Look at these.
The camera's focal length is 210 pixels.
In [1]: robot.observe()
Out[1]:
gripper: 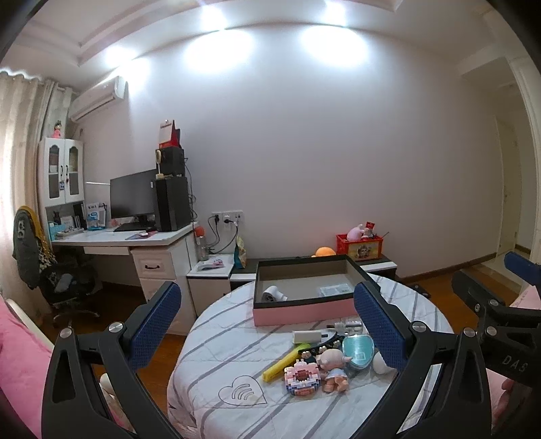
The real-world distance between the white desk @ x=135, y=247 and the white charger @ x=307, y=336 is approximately 1.2 m.
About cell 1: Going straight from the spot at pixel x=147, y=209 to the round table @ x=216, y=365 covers 1.5 m.
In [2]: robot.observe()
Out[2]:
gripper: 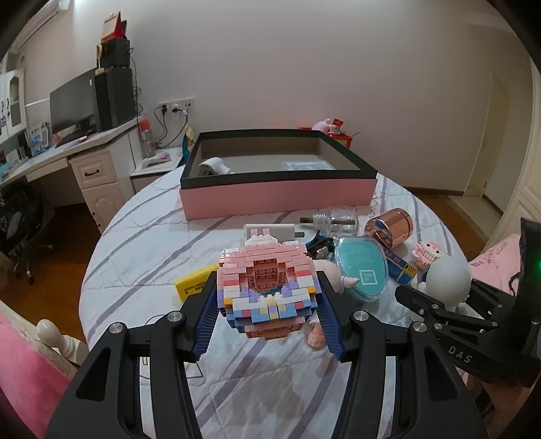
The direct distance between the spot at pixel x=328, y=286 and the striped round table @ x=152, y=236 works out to 0.2 m.
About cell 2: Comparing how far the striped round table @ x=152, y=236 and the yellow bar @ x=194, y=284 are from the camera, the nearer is the yellow bar.
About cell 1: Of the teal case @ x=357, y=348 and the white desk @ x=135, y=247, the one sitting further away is the white desk.
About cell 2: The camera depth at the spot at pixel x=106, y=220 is 1.0 m.
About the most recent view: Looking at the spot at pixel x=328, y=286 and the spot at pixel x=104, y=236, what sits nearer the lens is the spot at pixel x=328, y=286.
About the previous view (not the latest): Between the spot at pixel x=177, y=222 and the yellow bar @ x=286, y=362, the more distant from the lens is the spot at pixel x=177, y=222.
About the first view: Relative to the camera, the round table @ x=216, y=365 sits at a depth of 0.3 m.
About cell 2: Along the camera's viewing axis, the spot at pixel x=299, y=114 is 1.3 m out.
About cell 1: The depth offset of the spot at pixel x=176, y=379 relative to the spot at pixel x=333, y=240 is -1.4 m.
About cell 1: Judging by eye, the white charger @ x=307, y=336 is 0.3 m from the camera.
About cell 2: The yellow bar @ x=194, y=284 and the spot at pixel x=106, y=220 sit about 1.2 m from each other.
